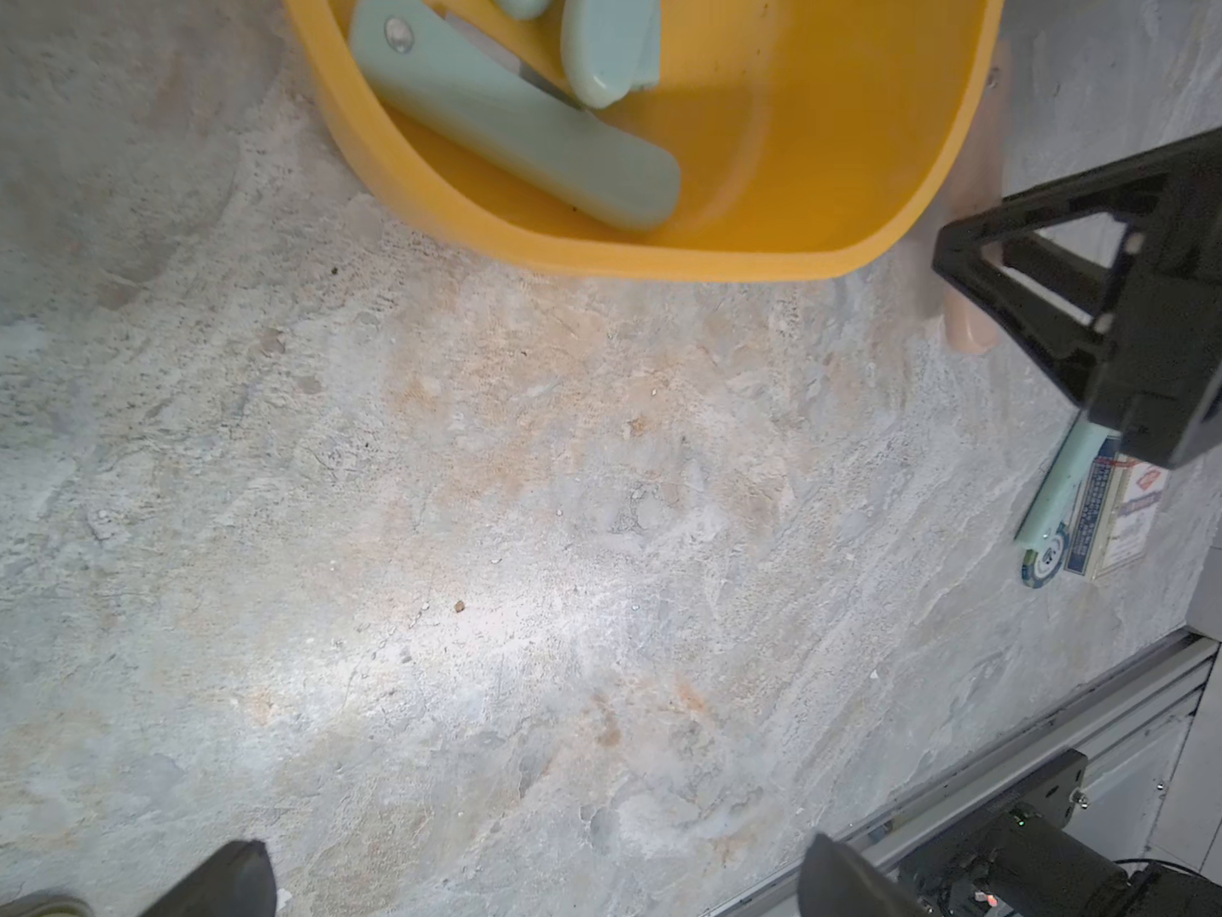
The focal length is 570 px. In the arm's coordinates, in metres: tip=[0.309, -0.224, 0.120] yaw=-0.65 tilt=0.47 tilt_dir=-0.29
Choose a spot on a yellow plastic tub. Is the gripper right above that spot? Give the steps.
Yellow plastic tub: at (808, 108)
Where the gripper would land: (400, 605)
Offset right in the picture ≈ 0.125 m
Offset up in the picture ≈ 0.138 m
Picture right, in the arm's axes = (cos(yaw), sin(yaw)) = (cos(-0.65), sin(-0.65)) = (0.796, -0.605)
Picture up, in the arm's axes = (-sin(yaw), cos(yaw)) = (0.605, 0.796)
Move = offset right * picture right + offset up * picture up = 0.125 * (0.796, -0.605) + 0.138 * (0.605, 0.796) = (0.183, 0.034) m
New position = tip + move = (0.309, -0.224) + (0.183, 0.034) = (0.492, -0.190) m
Distance to move = sqrt(0.183^2 + 0.034^2) = 0.186 m
Lined up (within 0.02 m)? 0.186 >= 0.02, so no
